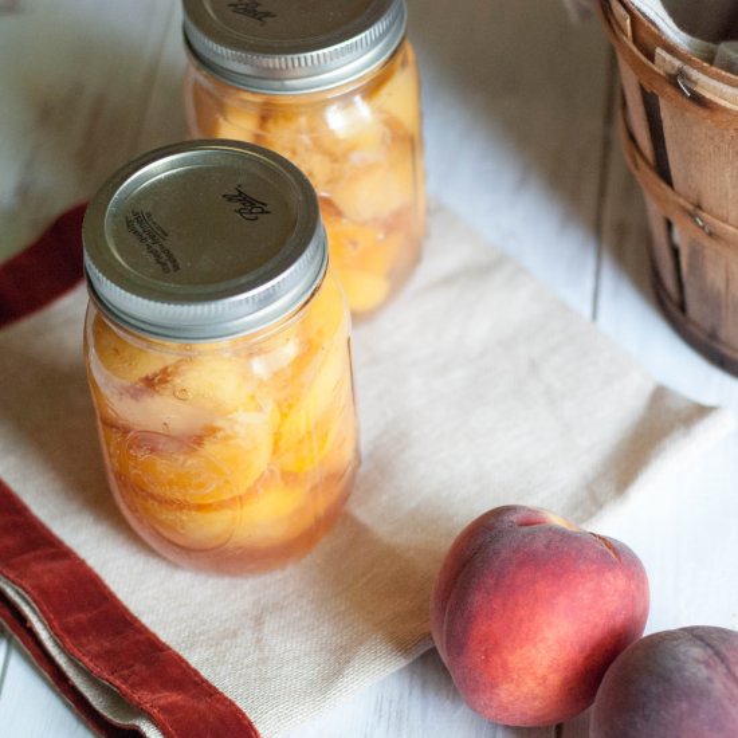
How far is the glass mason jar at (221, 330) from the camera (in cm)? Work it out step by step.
Edges: (202, 140), (235, 575)
Real size ≈ 12.0 cm
Apparent size = √((235 − 202)² + (575 − 140)²) = 436 px
Focal length ≈ 2180 px
Distance = focal length × real size ÷ apparent size = 2180 × 12.0 ÷ 436 = 60.0 cm
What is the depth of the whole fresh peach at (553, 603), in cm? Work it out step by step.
Edges: (527, 506), (527, 728)
Real size ≈ 6.0 cm
Apparent size = 728 − 506 = 222 px
Distance = focal length × real size ÷ apparent size = 2180 × 6.0 ÷ 222 = 58.9 cm
